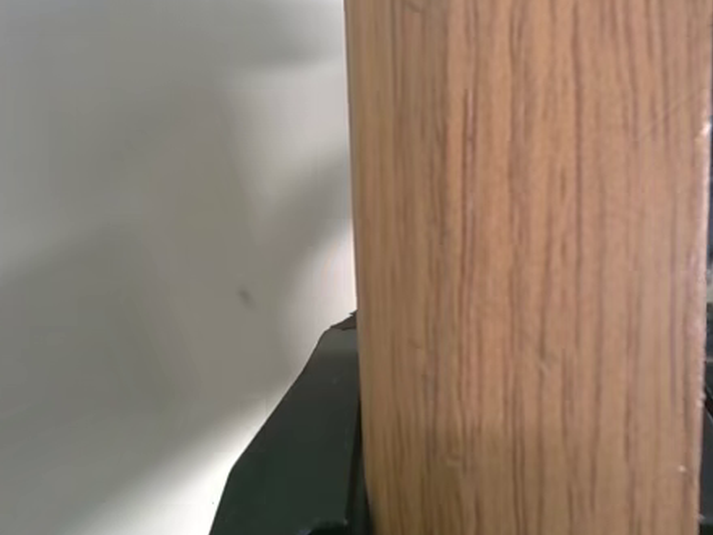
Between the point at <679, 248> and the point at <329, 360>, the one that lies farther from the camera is the point at <329, 360>.
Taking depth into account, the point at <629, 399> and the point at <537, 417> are 0.8 cm apart.
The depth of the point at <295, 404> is 7.0 cm.
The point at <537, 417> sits 5.2 cm from the camera.
